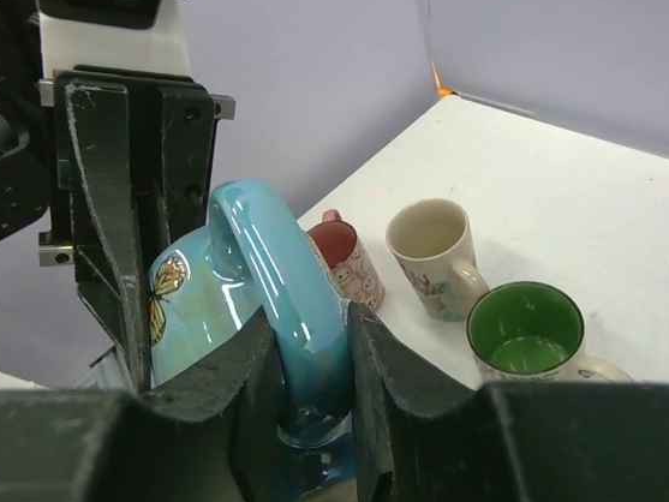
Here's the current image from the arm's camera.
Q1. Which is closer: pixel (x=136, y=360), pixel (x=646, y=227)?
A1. pixel (x=136, y=360)

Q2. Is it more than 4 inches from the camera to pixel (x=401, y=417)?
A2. no

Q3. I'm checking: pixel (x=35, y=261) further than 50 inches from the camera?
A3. no

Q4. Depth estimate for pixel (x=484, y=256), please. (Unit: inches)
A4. 25.3 inches

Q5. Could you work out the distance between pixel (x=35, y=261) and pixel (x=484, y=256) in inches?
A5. 25.1 inches

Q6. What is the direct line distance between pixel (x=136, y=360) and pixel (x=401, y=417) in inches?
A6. 5.5 inches

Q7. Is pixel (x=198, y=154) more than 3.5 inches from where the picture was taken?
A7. yes

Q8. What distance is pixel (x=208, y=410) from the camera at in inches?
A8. 2.6 inches

